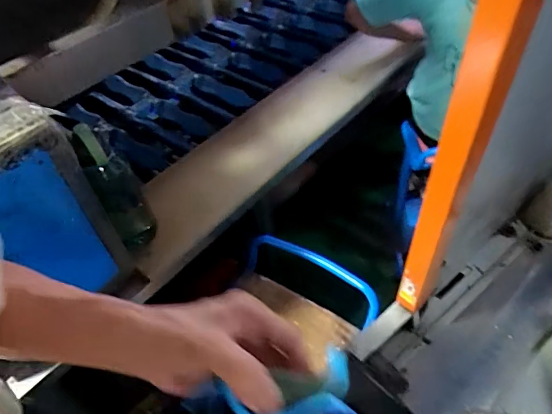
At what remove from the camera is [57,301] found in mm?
349

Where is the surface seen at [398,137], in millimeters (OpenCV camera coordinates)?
(563, -318, 1940)

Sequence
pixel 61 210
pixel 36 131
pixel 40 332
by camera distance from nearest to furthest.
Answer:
pixel 40 332 → pixel 36 131 → pixel 61 210

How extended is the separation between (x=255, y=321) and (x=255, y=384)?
0.056 meters

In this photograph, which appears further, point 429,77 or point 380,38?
point 380,38

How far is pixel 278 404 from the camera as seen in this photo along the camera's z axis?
0.268 metres

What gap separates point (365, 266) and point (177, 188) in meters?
0.970

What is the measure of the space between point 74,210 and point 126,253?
0.580ft

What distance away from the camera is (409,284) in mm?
649

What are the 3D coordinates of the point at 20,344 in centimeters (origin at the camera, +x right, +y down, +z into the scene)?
(-21.7, 11.6, 35.8)

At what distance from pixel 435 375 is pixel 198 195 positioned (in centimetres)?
82.2

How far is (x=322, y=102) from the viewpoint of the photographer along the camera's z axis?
51.01 inches

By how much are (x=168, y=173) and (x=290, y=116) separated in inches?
16.28

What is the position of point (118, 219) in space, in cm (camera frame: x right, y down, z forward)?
(-35.9, 2.9, 95.8)

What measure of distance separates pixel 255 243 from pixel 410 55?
32.67 inches

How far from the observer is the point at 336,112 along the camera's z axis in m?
1.312

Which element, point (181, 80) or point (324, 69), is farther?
point (181, 80)

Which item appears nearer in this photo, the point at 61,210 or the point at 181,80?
the point at 61,210

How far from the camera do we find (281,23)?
2255 millimetres

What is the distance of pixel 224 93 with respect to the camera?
1.740 m

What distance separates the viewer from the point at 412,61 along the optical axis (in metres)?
1.457

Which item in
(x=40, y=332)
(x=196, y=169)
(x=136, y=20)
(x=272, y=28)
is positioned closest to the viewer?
(x=40, y=332)

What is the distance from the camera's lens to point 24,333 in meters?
0.354
